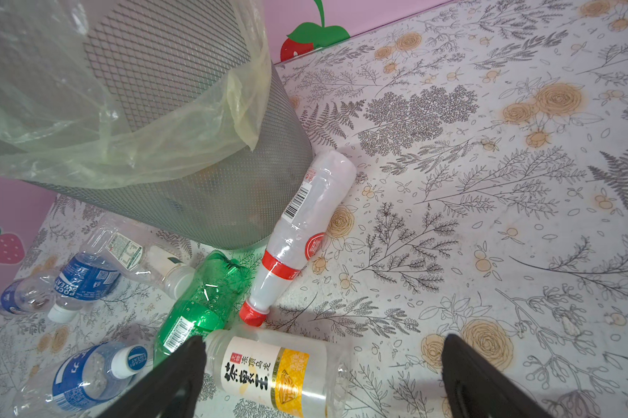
(1) Suppose a check flags an error unless the yellow-labelled bottle at (274, 378) sits right of the gripper from the camera's view. Would the check pass?
Solution: No
(2) Turning the picture 90 degrees anticlockwise into portrait, which half would hold the bag liner at (191, 123), the top or bottom?
Solution: Bottom
